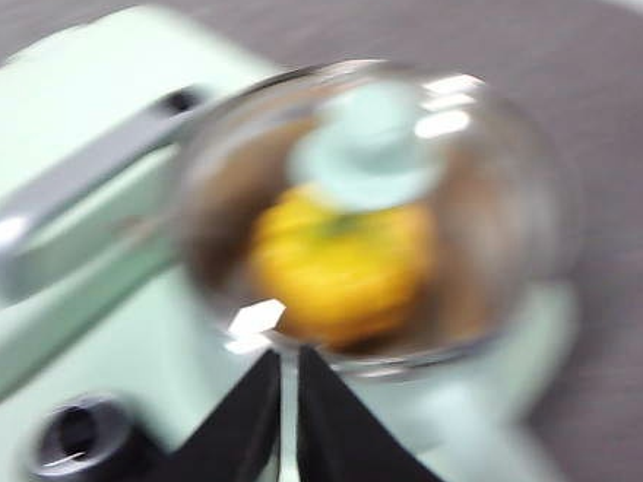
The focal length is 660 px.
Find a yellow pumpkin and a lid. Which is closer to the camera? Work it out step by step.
Yellow pumpkin: pixel (348, 273), depth ~ 28.8 cm
Lid: pixel (373, 208), depth ~ 23.5 cm
Comparison: 23.5 < 28.8
Closer: lid
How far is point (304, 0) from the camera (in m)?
0.61
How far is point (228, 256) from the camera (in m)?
0.31
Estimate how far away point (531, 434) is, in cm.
34.5
